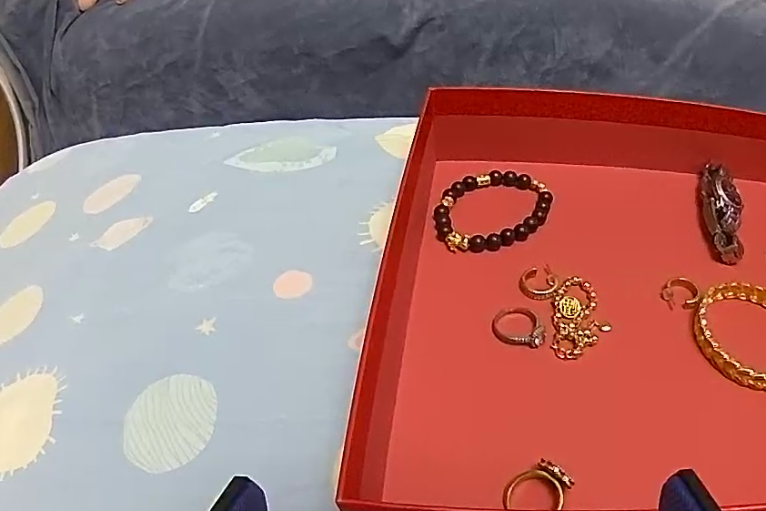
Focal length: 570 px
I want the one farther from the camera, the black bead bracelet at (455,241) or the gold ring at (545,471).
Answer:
the black bead bracelet
